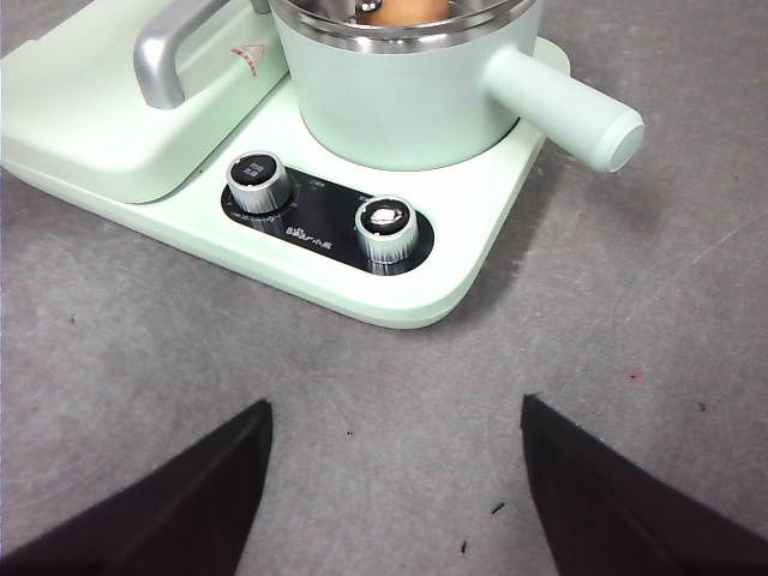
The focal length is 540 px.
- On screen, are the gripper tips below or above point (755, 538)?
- above
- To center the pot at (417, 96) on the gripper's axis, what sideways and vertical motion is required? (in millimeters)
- right: 12 mm and up: 62 mm
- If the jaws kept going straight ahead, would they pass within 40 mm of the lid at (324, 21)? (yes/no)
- no
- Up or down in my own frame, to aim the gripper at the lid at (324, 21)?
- up
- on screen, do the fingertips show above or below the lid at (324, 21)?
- below
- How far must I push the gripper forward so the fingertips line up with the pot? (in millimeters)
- 200 mm
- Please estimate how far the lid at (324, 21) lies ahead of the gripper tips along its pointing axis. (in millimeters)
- 192 mm
